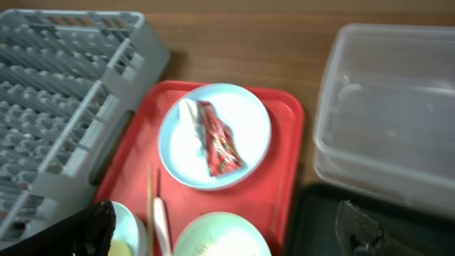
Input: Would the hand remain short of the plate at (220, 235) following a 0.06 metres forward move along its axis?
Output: Yes
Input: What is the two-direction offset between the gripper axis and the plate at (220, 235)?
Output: Left: 0.007 metres and down: 0.176 metres
